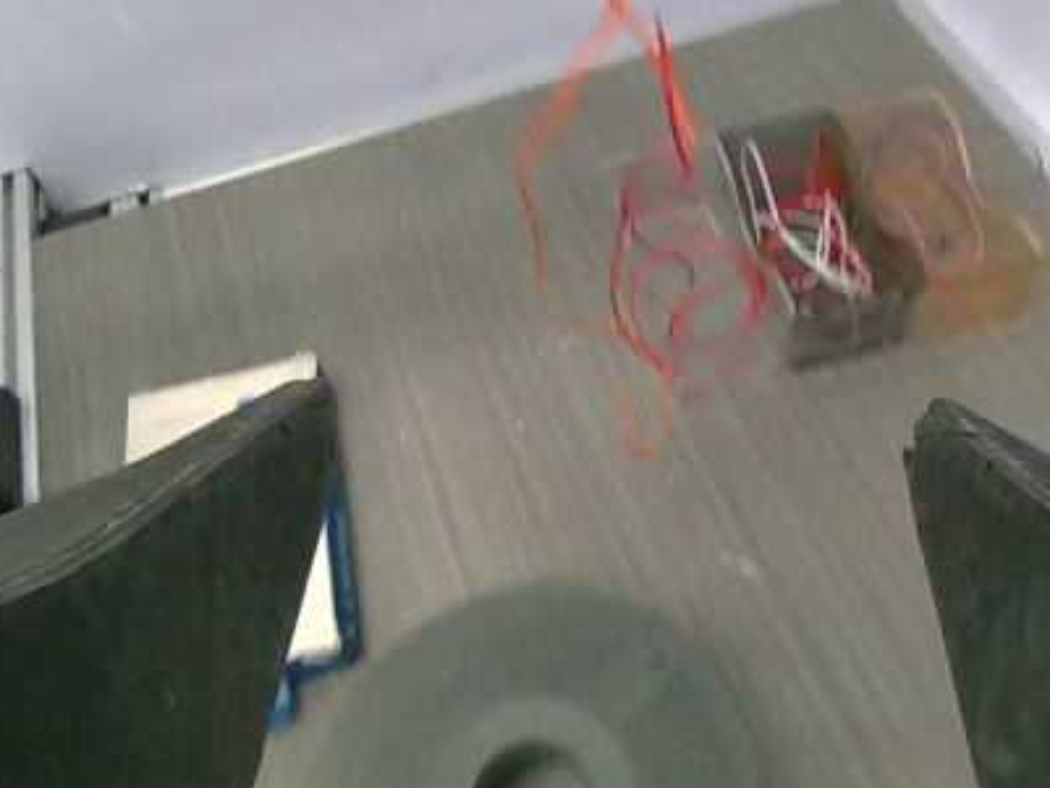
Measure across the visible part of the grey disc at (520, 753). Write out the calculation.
Real span ≈ 19.3 cm
Edge pixels: (320, 753), (752, 753)
Apparent span = 752 − 320 = 432 px
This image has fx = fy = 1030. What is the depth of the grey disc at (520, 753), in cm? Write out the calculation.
Depth = focal length × real span / apparent span = 1030 × 19.3 / 432 = 46.0 cm
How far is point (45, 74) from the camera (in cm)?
74.1
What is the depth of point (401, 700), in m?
0.471
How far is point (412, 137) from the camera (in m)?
0.791
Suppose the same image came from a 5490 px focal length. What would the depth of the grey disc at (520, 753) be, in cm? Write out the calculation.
Depth = focal length × real span / apparent span = 5490 × 19.3 / 432 = 245.3 cm
